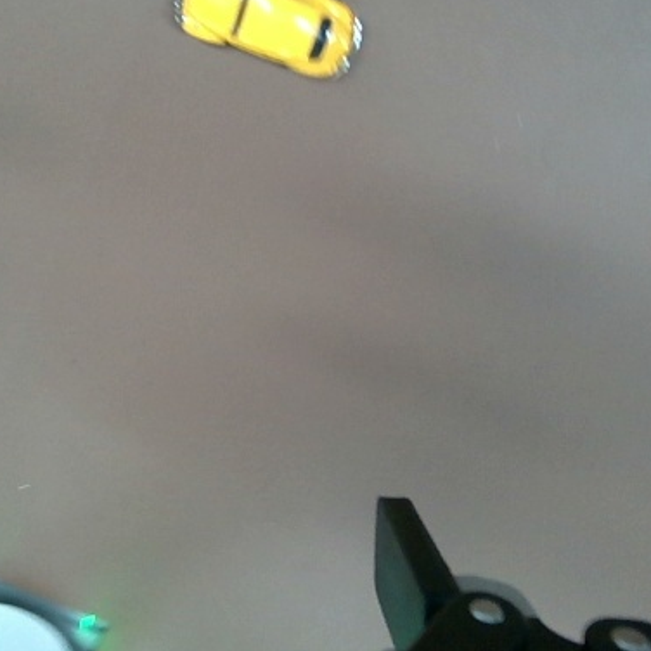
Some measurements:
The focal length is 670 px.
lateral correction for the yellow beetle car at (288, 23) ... right
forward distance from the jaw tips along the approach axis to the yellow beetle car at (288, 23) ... 0.25m
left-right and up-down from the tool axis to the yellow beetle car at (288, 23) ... 0.05m right, then 0.17m up
